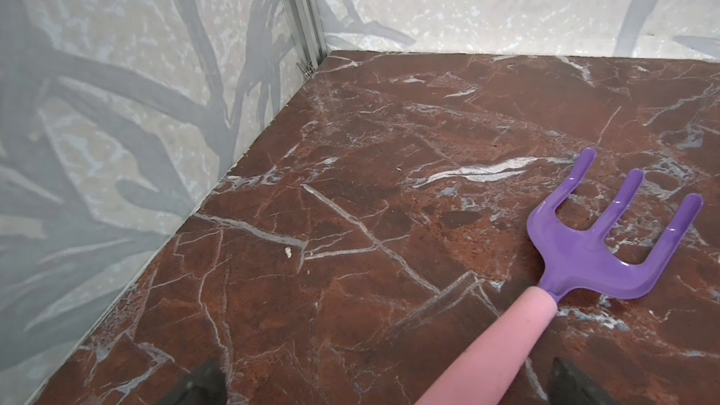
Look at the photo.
- How far left or right should I steer the arm to line up with the purple rake at x=597, y=244?
Options: 0.129 m to the left | 0.129 m to the right
- 0.129 m to the right
- With 0.043 m more along my pointing direction, would I still be short of the purple rake at x=597, y=244?
Options: No | Yes
- Yes
